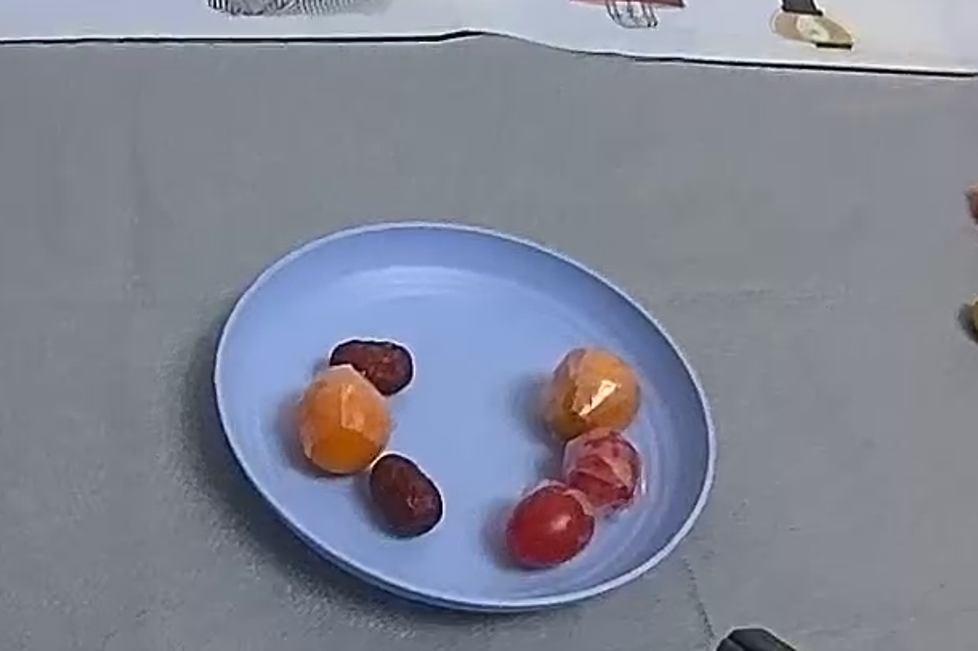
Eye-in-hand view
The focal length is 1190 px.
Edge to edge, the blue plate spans 7.8 in.
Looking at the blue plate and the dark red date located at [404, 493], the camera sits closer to the dark red date.
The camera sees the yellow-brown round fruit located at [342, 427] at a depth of 17.1 in.
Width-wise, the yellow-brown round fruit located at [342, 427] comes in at 1.4 in.
